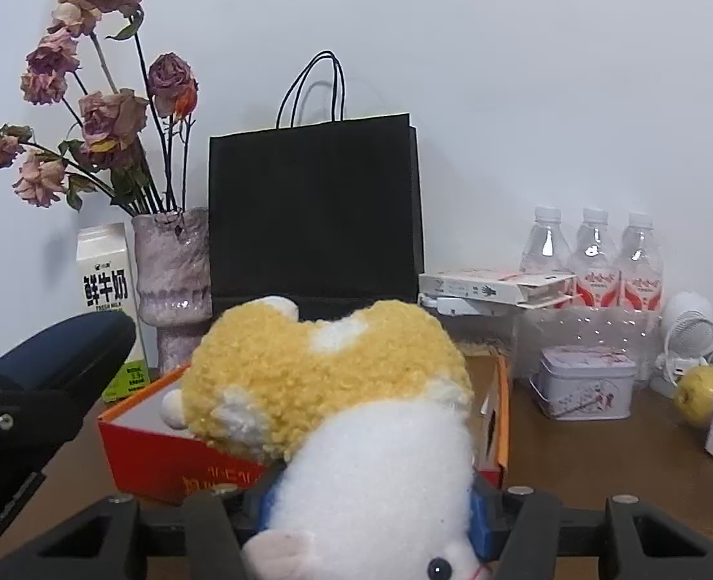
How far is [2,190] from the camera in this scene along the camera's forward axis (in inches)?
31.32

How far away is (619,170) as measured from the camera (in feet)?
1.798

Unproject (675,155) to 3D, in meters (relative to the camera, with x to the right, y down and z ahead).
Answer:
(0.419, -0.195, 0.522)

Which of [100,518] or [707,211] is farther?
[707,211]

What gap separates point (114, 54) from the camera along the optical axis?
2.245 ft

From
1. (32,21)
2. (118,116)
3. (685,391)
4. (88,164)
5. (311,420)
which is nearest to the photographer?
(311,420)

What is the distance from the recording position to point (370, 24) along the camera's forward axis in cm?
59.1

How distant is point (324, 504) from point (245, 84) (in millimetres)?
672

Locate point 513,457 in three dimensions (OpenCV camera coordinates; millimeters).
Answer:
(147, 153, 411)

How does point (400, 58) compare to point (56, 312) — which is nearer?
point (400, 58)

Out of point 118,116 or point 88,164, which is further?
point 88,164

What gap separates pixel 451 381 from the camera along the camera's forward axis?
0.128 metres

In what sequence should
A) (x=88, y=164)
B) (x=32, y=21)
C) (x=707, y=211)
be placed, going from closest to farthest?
(x=707, y=211)
(x=88, y=164)
(x=32, y=21)

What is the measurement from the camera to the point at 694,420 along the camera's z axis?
403mm

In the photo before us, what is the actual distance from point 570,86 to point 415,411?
58.5cm

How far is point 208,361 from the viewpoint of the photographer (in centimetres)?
14.8

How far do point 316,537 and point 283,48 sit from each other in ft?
2.220

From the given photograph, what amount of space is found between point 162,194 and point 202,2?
12.63 inches

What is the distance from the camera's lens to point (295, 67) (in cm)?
62.6

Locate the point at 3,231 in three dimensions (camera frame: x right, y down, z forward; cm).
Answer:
(-74.1, -15.0, 81.1)

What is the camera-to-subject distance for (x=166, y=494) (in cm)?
35.0

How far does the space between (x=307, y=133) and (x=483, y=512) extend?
0.499 metres

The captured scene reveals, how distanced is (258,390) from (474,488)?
0.220 ft
